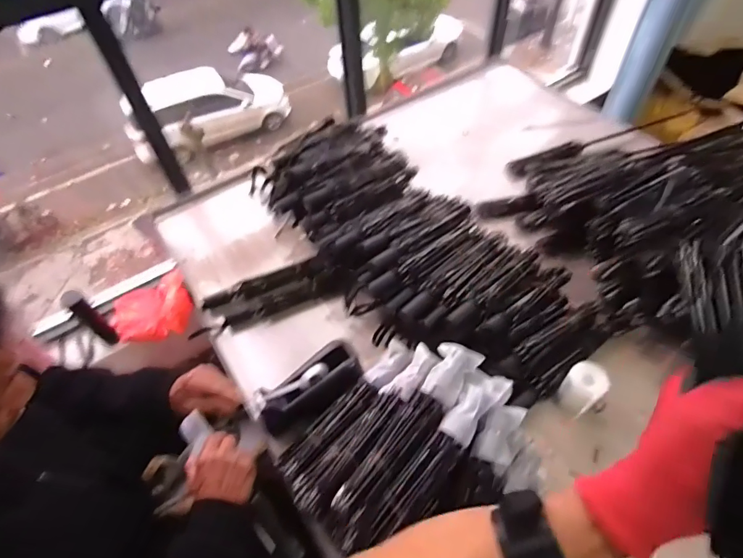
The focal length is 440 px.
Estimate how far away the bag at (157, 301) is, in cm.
140.6
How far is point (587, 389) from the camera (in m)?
0.735
